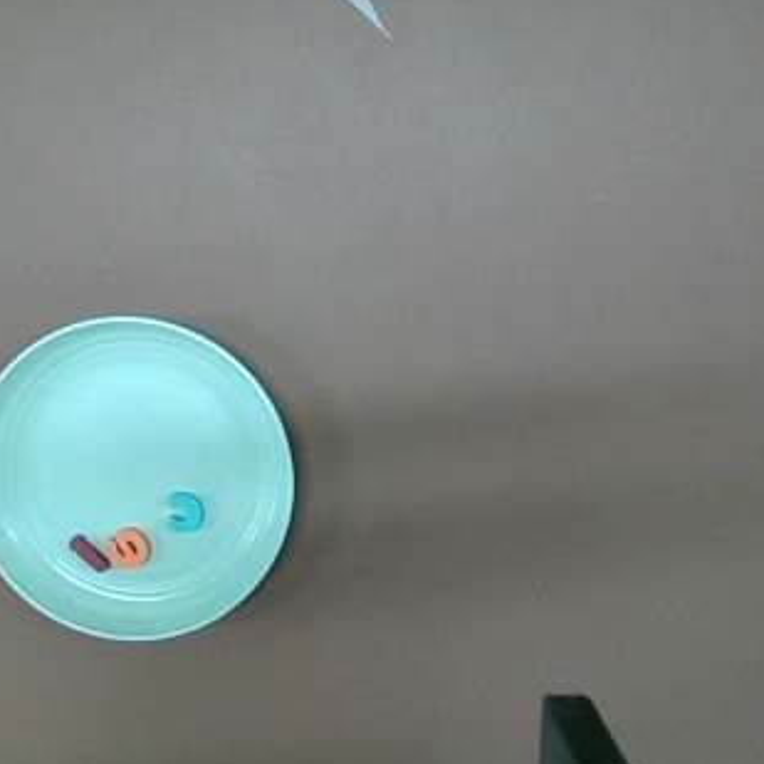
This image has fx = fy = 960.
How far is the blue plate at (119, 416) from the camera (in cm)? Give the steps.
True size ~ 19.5 cm
Edge pixels: (129, 320), (129, 639)
Apparent size = 639 - 320 = 319 px
Distance from the camera = focal length * true size / apparent size = 960 * 19.5 / 319 = 58.7 cm
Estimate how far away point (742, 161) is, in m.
0.56
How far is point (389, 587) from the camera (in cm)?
59.6
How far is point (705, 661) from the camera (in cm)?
59.2
